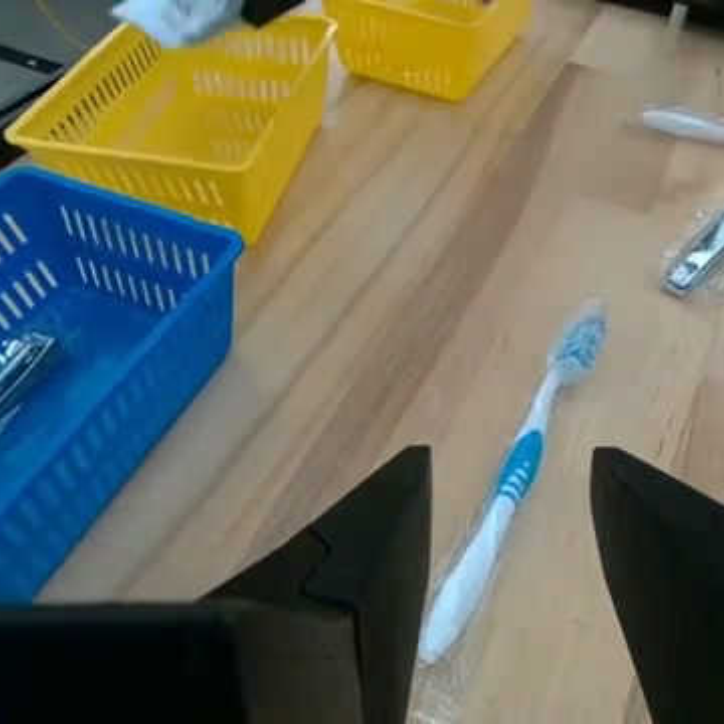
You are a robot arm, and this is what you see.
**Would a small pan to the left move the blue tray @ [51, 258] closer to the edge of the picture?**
no

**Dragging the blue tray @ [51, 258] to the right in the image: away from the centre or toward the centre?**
toward the centre

